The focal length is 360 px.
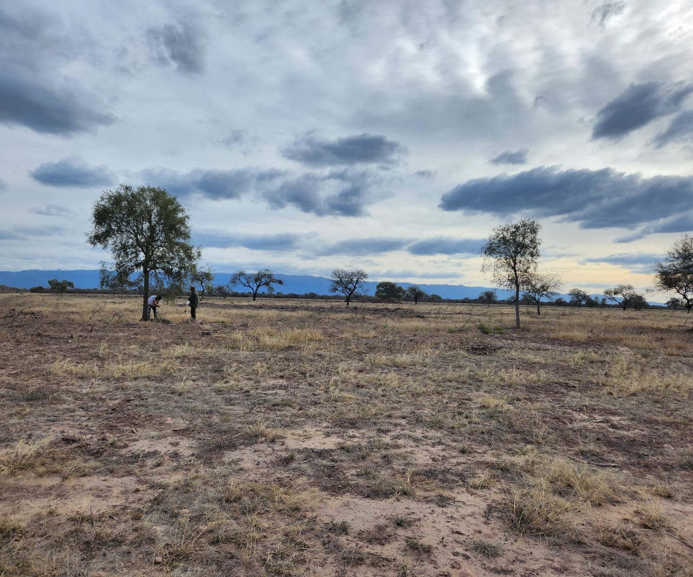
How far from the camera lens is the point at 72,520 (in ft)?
12.5

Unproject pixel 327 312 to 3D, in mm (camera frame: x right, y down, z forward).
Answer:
(-2148, 2771, 41219)

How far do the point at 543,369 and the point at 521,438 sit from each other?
7.21 m

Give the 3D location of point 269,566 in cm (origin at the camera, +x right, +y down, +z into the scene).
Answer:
(-69, 250, 322)

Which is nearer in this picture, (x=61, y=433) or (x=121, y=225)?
(x=61, y=433)

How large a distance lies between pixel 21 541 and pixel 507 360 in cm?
1435

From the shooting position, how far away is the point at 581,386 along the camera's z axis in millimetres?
10500

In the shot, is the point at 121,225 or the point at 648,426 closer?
the point at 648,426

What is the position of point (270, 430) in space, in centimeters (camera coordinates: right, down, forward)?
(-136, 255, 643)

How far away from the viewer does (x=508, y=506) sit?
167 inches

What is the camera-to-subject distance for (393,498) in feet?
14.4

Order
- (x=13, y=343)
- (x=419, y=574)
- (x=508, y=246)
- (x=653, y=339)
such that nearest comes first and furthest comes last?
(x=419, y=574), (x=13, y=343), (x=653, y=339), (x=508, y=246)

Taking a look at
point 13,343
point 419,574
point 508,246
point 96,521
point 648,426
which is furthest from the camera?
point 508,246

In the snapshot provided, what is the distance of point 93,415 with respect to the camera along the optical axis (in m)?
7.10

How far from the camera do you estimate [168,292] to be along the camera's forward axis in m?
25.8

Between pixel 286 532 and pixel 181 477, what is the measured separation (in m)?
1.92

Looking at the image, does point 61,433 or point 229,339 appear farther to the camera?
point 229,339

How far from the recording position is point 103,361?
11.7m

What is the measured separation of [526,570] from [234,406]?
20.4 feet

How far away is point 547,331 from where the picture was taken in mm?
25625

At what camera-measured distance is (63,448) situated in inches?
217

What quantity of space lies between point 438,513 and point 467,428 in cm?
300

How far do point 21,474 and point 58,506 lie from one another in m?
1.24
